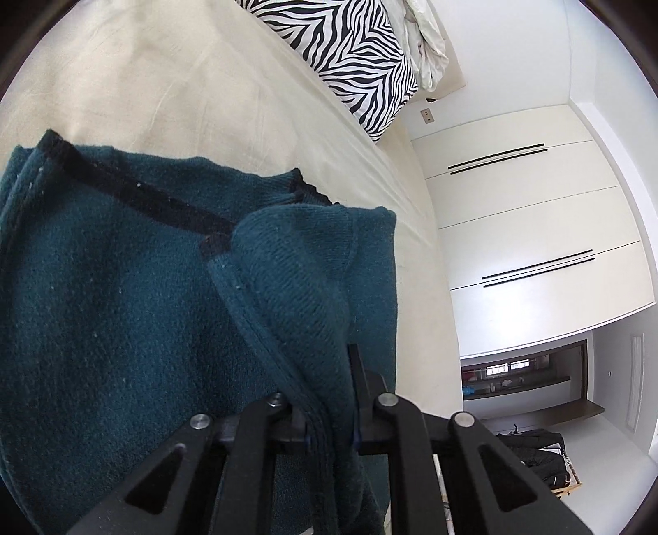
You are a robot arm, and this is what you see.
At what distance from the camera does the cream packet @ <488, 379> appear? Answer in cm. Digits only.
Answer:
not in view
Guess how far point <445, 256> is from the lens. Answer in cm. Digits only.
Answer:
176.1
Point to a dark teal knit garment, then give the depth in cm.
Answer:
<123, 296>, 8.7cm
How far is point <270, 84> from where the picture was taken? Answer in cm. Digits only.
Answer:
23.3
